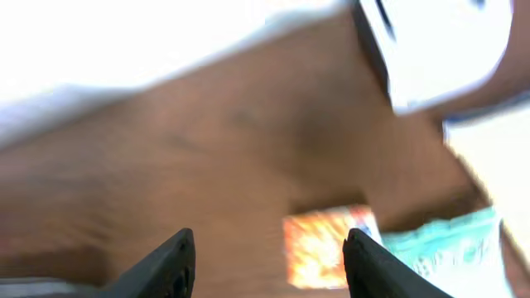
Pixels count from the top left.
1. how far should the hand go to the side and up or down to be in front of the small orange packet @ (326, 247)
(in m)
0.050 meters right / 0.099 meters down.
2. how far should the hand go to the side and up or down to be in front of the scanner @ (438, 50)
(in m)
0.136 meters right / 0.050 meters up.
3. how far should the hand go to the side and up or down to be in front of the green pouch @ (451, 243)
(in m)
0.136 meters right / 0.076 meters down.
4. fingertips to the small orange packet @ (326, 247), forward component along the gripper's axis only (m)?
Approximately 0.094 meters.
